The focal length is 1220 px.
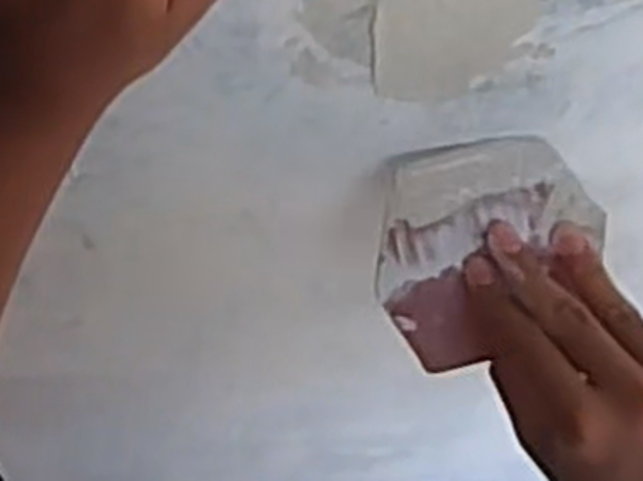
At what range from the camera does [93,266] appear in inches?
23.18

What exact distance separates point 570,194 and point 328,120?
112mm

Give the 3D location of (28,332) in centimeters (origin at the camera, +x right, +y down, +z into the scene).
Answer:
(-15.5, 4.9, 64.0)

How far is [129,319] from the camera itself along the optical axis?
0.642 m

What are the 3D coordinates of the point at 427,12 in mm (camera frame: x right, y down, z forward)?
(39, -85, 456)

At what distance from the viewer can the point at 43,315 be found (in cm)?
62.7

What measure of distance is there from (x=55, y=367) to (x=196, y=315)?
9.6 cm

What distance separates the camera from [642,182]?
579 millimetres

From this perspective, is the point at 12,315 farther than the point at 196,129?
Yes

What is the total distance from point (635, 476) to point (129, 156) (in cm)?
24.0

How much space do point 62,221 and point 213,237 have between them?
0.236 ft

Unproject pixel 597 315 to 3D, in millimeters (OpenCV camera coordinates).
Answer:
(116, 32, 527)

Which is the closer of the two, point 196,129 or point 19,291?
point 196,129

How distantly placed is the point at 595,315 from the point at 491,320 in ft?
0.144

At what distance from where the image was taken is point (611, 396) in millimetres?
482

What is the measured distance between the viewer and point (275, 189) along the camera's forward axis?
1.807 feet

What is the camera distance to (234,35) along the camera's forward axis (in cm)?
45.8

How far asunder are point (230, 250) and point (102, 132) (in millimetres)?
114

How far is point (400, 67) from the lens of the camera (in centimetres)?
48.3

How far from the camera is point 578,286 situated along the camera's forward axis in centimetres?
53.5
